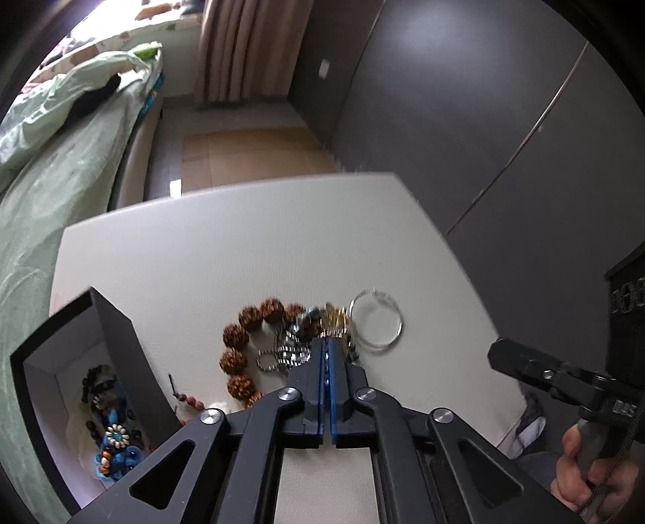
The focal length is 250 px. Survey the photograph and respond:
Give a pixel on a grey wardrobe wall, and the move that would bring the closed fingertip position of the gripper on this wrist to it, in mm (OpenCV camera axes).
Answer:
[464, 100], offset (364, -501, 311)

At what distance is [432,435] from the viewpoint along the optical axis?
56 mm

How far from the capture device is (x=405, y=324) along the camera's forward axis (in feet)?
0.697

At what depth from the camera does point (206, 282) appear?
0.183 metres

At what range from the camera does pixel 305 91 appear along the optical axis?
3.674 feet

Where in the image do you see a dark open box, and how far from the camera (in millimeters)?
[116, 347], 96 millimeters

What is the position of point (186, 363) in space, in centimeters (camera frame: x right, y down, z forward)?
(-9.7, 5.9, 14.9)

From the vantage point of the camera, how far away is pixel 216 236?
206 mm

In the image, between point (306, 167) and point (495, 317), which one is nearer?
point (495, 317)

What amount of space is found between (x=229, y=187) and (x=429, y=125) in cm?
63.4

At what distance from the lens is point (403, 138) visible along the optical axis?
67.6cm

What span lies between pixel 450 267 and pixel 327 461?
23.7 centimetres

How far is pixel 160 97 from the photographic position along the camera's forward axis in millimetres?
791

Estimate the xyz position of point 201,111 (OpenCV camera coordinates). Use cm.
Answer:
(-72.4, -99.1, 107.9)

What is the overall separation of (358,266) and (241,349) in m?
0.129

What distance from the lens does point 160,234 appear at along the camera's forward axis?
190mm

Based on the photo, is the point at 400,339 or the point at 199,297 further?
the point at 400,339

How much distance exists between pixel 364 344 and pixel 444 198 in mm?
596
